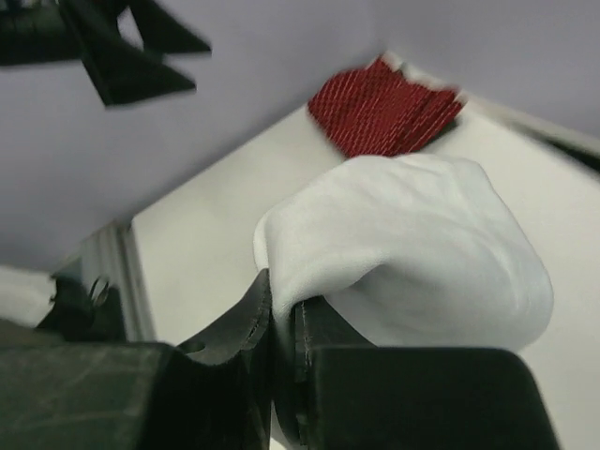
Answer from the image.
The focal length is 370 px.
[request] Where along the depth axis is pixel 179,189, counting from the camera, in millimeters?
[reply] Approximately 829 millimeters.
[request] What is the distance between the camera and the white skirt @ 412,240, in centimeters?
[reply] Approximately 14.1 centimeters.
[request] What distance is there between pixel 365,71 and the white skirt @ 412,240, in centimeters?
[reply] Approximately 65.0 centimeters.
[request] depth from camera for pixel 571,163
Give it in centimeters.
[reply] Approximately 52.9 centimeters.
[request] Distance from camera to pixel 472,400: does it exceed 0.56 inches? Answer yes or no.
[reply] Yes.
